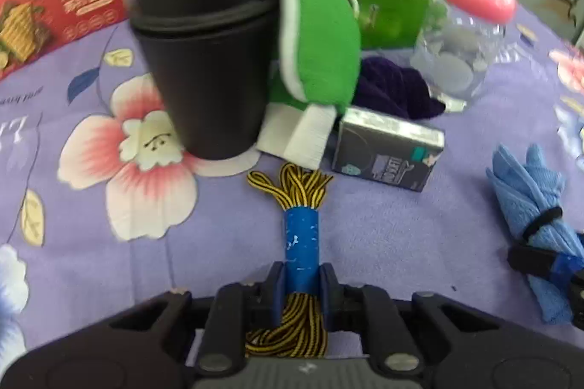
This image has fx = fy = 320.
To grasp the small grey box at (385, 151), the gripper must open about 6.3 cm.
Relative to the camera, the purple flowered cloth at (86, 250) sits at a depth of 16.2 cm.
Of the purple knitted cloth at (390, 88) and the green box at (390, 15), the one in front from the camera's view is the purple knitted cloth.
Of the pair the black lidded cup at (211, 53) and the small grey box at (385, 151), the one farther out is the small grey box.
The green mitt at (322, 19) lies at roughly 14.5 cm from the camera.
